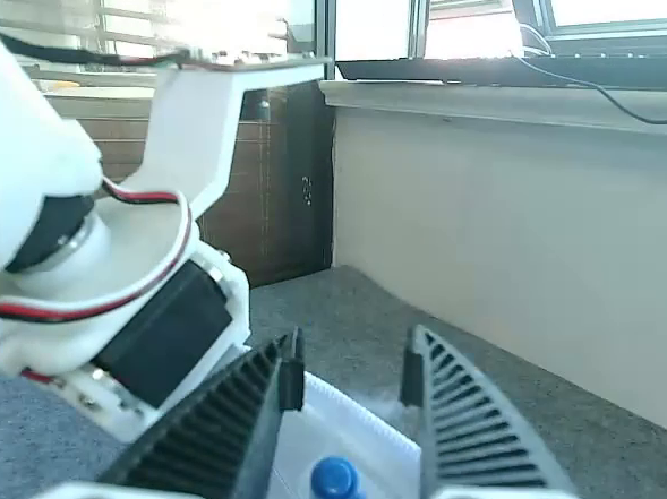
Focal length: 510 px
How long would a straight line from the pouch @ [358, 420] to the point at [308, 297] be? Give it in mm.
419 millimetres

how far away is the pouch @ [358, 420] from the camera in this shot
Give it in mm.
253 millimetres

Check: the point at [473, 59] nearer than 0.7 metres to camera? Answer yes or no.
Yes

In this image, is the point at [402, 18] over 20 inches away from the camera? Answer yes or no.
Yes

